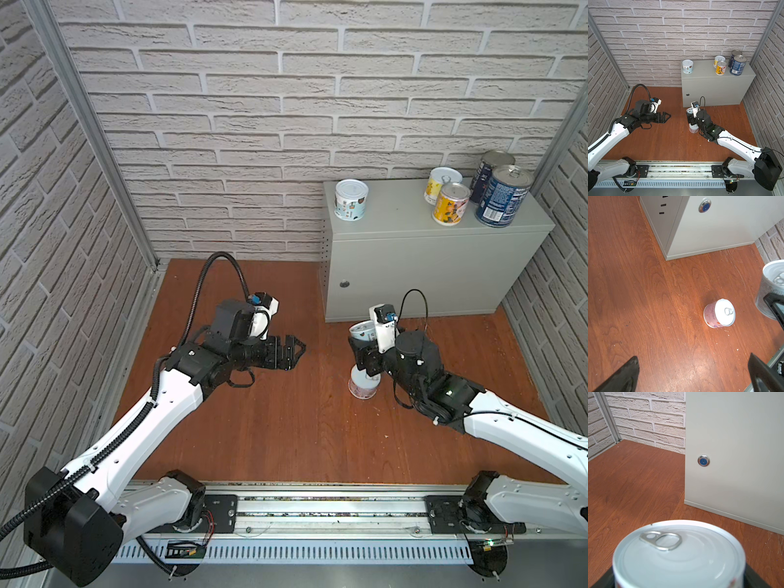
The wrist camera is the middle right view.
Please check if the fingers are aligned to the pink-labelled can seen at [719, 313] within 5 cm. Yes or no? No.
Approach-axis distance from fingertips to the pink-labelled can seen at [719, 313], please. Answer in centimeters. Approximately 19.6 cm.
